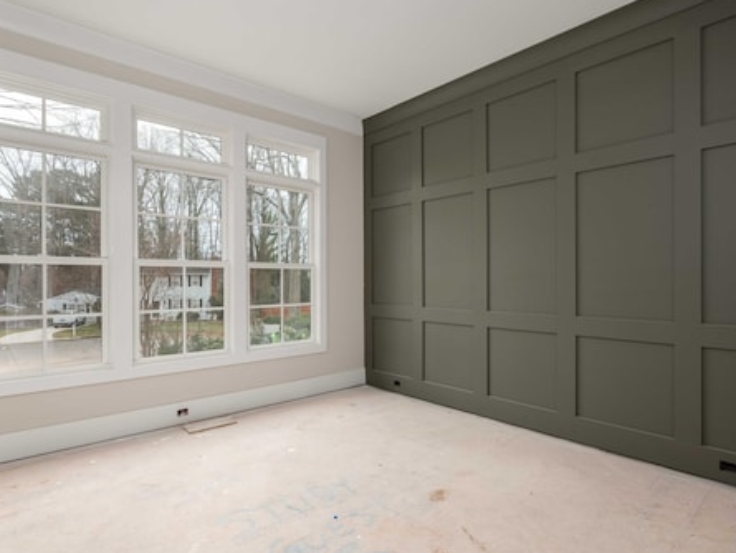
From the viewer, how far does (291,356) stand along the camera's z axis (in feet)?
14.9

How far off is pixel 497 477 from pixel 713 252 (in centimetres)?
192

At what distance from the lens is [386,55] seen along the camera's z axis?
12.4 feet

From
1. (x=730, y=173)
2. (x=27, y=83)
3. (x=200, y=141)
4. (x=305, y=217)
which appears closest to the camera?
(x=730, y=173)

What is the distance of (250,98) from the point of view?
428cm

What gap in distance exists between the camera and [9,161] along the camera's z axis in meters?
3.18

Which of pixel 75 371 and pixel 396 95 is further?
pixel 396 95

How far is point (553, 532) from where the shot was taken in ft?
6.87

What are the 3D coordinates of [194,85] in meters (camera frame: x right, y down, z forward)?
(-1.49, -1.62, 3.96)

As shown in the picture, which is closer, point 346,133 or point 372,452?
point 372,452

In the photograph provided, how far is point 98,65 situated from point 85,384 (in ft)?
7.88

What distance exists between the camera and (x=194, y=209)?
13.1 ft

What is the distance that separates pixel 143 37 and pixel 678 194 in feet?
13.0

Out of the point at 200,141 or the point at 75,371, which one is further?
the point at 200,141

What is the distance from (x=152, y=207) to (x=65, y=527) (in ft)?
8.01

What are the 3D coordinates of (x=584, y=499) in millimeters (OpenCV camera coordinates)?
(1227, 1265, 2427)

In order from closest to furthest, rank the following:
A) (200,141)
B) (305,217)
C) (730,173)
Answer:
(730,173) < (200,141) < (305,217)

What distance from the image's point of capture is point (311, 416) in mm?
3976

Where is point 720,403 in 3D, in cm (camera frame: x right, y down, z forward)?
(216, 78, 266)

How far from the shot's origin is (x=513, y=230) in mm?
3782

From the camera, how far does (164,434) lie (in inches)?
139

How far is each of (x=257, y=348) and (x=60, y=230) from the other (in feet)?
6.06

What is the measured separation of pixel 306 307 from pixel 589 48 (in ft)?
11.0
